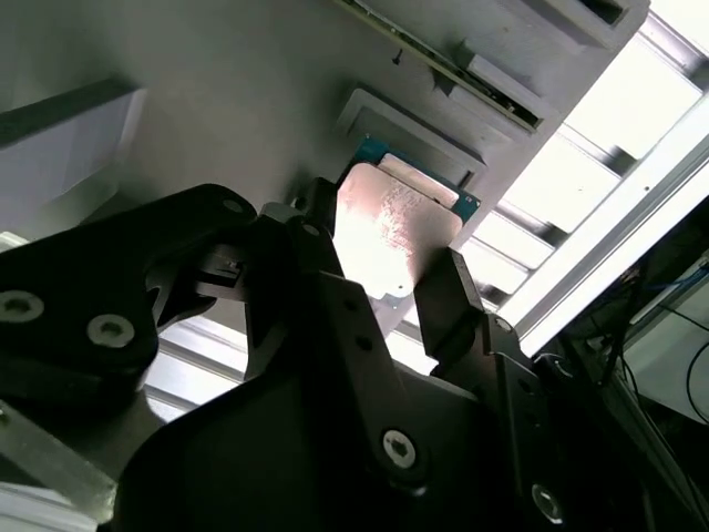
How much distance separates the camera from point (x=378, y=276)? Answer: 0.155 m
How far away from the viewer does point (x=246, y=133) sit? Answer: 0.170 m
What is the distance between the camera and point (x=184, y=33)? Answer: 0.152 m
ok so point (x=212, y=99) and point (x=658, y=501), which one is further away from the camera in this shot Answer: point (x=212, y=99)
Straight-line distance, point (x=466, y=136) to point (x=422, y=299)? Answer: 0.066 m
